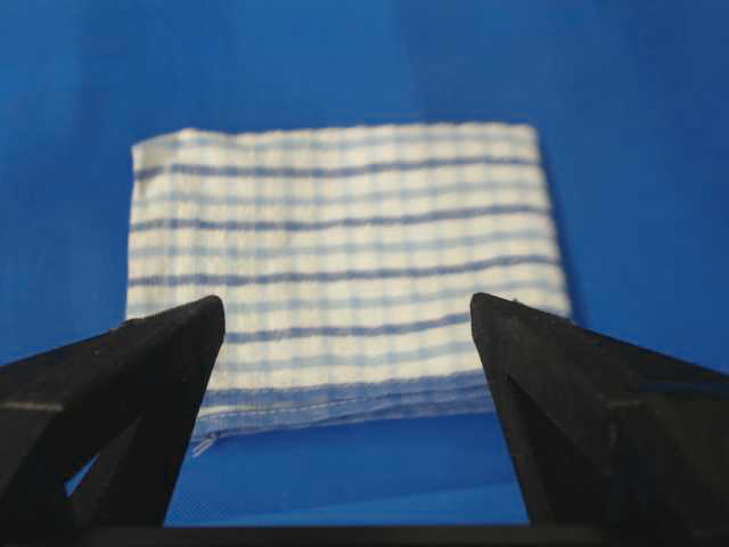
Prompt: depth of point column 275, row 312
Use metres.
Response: About 0.310 metres.

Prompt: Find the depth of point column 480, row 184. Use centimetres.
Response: Roughly 33.3 centimetres.

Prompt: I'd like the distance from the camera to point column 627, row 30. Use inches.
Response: Maybe 15.8 inches.

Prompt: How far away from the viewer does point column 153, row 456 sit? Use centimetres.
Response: The camera is 12.5 centimetres from point column 153, row 456.

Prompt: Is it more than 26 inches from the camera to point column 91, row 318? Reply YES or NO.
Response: NO

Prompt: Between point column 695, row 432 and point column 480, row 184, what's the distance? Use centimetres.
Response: Looks like 26.0 centimetres.

